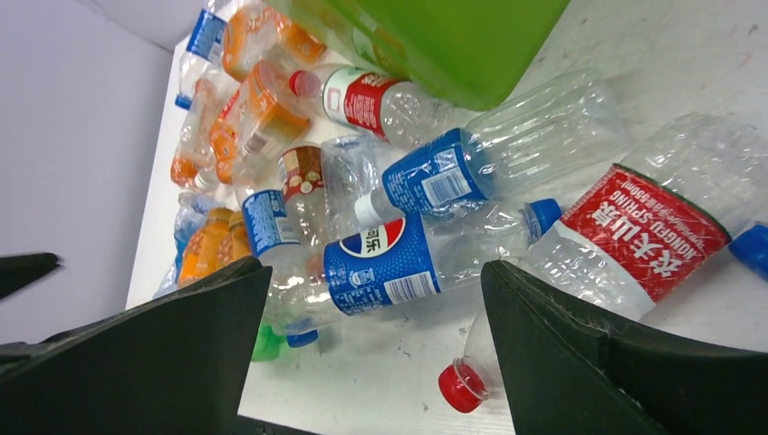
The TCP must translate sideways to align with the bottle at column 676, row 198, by 15.6 centimeters right.
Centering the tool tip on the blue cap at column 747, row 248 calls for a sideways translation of 19.1 centimeters right.
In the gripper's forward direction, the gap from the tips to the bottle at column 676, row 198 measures 5.4 centimeters.
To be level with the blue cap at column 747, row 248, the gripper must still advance 3.3 centimeters.
